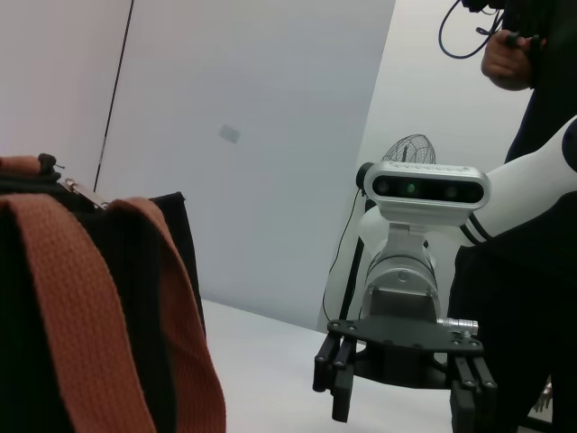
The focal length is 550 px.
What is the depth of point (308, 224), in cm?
85.1
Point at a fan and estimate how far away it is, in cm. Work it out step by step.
Location: (416, 148)
Opposite edges: (391, 147), (433, 149)
Span in pixels = √((433 - 391)² + (149 - 147)²) = 42 px
Physical span ≈ 18.4 cm
Distance from the camera = focal length × physical span / span in pixels = 550 × 18.4 / 42 = 241.0 cm
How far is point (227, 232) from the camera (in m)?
0.86
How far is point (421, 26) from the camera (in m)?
2.39
